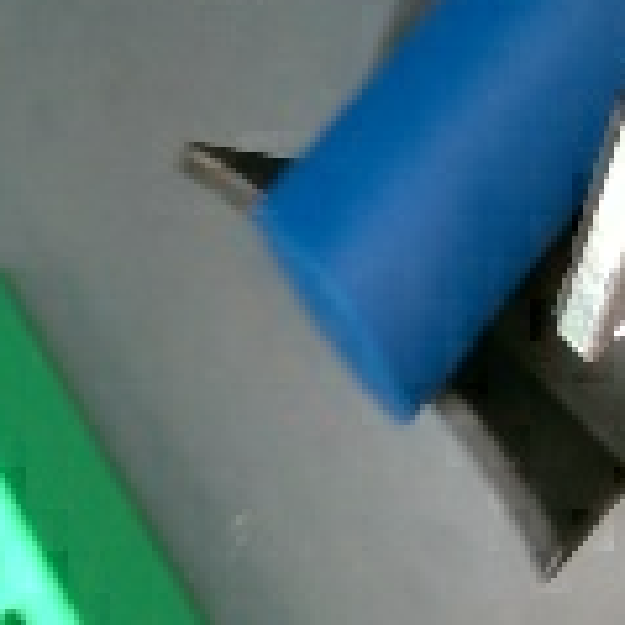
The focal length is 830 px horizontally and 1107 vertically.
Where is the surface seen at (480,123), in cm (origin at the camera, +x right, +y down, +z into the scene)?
(3.7, -3.1, 17.8)

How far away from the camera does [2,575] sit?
11.90 inches

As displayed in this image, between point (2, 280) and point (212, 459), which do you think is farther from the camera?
point (2, 280)

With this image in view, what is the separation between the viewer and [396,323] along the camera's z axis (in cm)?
17.1

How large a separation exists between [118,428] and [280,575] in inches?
3.43

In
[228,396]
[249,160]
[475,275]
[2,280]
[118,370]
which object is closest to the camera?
[475,275]

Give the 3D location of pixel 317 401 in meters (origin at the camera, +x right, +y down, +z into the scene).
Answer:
(0.002, 0.023, 0.286)

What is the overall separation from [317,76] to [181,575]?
15.2cm

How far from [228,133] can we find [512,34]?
142 mm

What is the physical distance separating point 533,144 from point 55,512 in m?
0.210

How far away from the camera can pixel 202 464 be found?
12.41 inches

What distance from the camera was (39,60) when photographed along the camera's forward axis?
14.11 inches

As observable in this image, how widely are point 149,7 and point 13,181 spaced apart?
0.096 metres

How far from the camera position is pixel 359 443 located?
27.7cm

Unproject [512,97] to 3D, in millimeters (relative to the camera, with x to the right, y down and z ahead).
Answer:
(44, -36, 179)

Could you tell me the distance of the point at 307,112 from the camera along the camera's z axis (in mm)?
284

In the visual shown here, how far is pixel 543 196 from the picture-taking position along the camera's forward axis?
0.592 ft

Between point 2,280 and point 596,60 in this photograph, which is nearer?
point 596,60

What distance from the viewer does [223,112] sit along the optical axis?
0.304 m

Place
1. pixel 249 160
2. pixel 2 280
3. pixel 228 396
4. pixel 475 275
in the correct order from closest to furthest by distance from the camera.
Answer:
pixel 475 275, pixel 249 160, pixel 228 396, pixel 2 280

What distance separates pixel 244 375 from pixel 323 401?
0.113 feet

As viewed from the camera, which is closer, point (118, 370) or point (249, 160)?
point (249, 160)

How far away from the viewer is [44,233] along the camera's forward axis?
360mm
